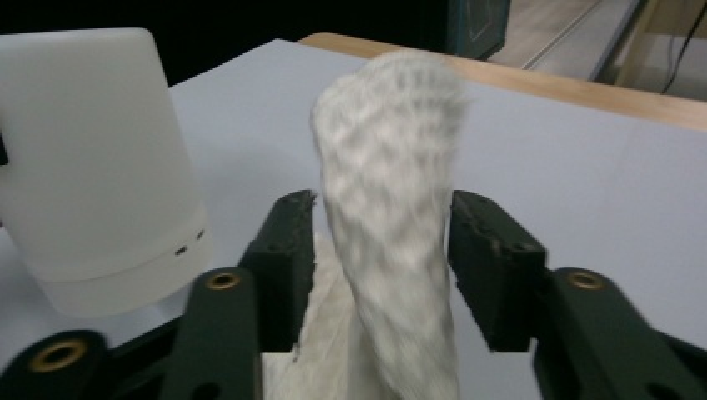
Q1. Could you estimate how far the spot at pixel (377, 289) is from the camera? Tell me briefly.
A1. The range from the camera to the spot at pixel (377, 289) is 8.2 cm.

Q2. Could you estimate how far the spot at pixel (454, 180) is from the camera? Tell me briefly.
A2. The range from the camera to the spot at pixel (454, 180) is 29.8 cm.

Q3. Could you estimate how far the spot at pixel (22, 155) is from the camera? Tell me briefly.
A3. The range from the camera to the spot at pixel (22, 155) is 13.9 cm.

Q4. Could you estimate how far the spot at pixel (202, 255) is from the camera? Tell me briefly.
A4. The range from the camera to the spot at pixel (202, 255) is 20.5 cm.

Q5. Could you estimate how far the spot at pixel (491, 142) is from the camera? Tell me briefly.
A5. The range from the camera to the spot at pixel (491, 142) is 33.0 cm.

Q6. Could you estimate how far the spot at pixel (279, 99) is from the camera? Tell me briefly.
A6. The range from the camera to the spot at pixel (279, 99) is 45.0 cm.

